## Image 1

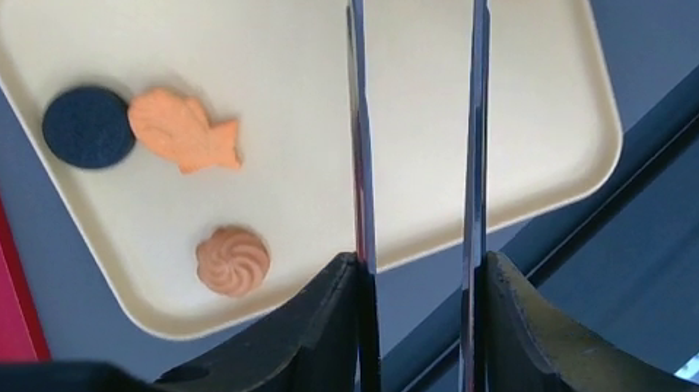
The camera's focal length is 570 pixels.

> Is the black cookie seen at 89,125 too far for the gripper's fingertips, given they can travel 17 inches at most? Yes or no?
no
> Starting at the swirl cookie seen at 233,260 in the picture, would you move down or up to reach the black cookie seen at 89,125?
up
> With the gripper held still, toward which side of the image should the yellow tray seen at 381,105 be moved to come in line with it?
right
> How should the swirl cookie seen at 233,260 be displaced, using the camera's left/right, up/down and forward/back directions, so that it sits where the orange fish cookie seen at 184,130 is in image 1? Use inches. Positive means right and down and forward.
-0.7, -2.9, -1.0
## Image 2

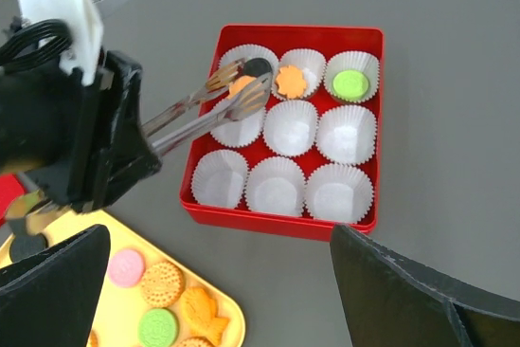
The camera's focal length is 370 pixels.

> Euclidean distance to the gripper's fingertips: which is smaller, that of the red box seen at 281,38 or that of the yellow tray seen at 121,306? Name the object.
yellow tray
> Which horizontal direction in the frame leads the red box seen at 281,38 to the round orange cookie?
left
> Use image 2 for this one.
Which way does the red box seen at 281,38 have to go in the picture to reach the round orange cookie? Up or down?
down
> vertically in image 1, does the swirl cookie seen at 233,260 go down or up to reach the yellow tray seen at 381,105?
up
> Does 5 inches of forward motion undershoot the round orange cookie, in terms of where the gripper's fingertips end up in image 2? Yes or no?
no
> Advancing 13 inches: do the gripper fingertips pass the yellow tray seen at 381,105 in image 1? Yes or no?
yes
